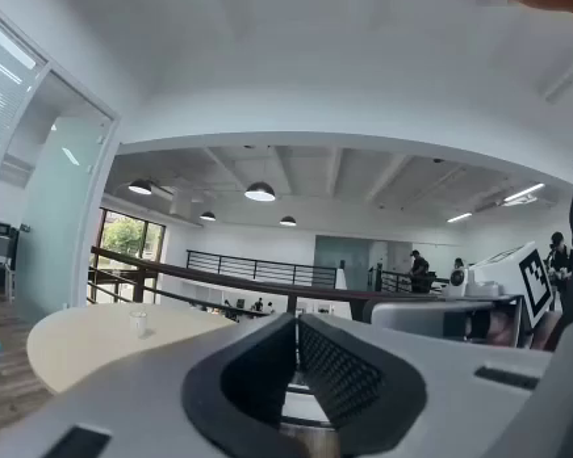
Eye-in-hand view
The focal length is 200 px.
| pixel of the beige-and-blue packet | Not in the image |
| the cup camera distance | 0.70 metres |
